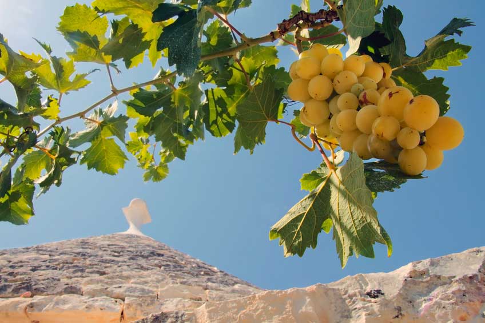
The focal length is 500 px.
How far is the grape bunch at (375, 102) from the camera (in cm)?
35.5
